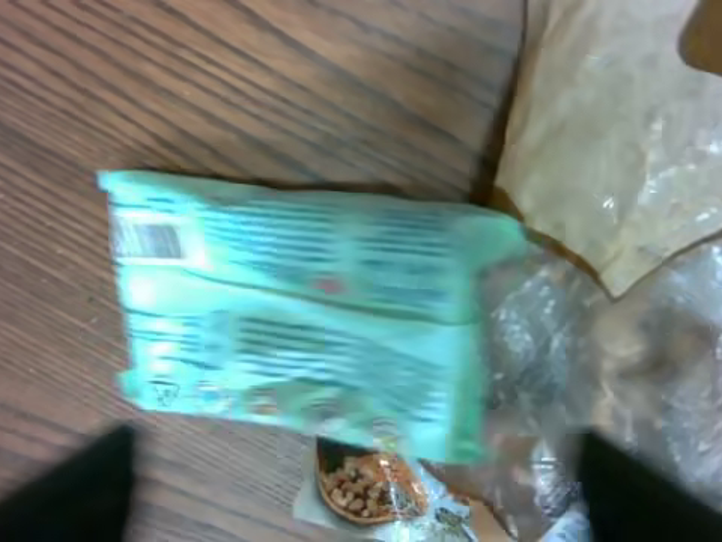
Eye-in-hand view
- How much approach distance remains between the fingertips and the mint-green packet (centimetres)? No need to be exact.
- 5 cm
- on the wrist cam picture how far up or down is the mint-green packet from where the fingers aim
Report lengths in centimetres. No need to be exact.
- 1 cm up
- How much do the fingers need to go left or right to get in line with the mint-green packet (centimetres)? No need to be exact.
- 2 cm to the left
